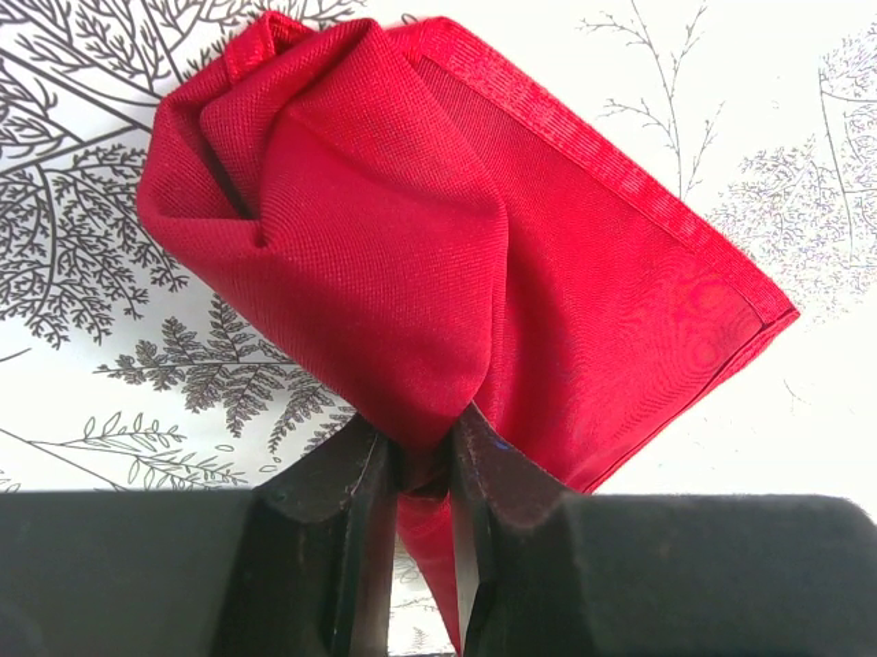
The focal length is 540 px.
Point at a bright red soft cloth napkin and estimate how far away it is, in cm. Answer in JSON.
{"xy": [440, 240], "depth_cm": 11.1}
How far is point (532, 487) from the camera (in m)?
0.078
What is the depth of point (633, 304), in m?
0.164
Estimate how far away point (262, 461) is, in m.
0.157
